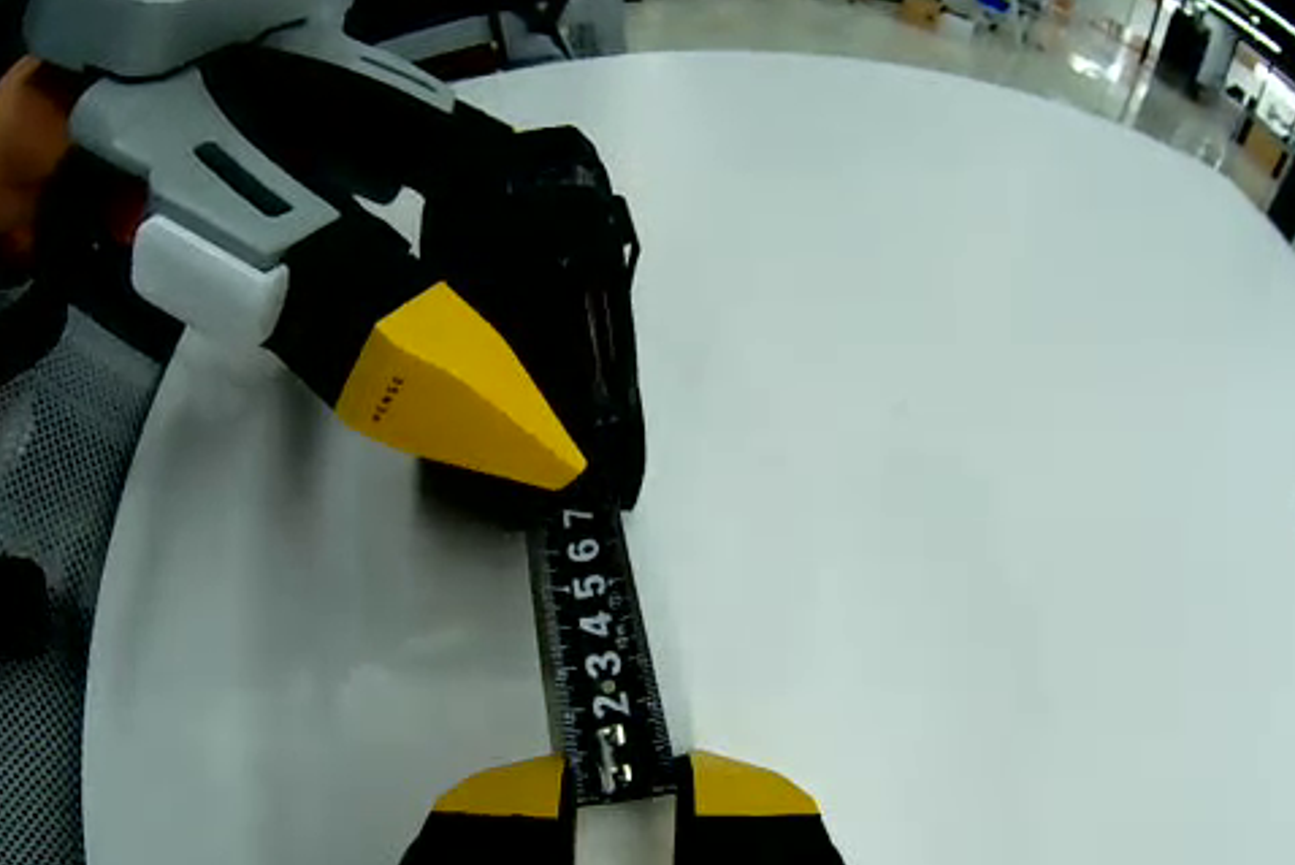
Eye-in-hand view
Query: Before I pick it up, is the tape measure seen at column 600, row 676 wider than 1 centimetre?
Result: yes
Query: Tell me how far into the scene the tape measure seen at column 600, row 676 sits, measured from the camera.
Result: ~11.4 centimetres
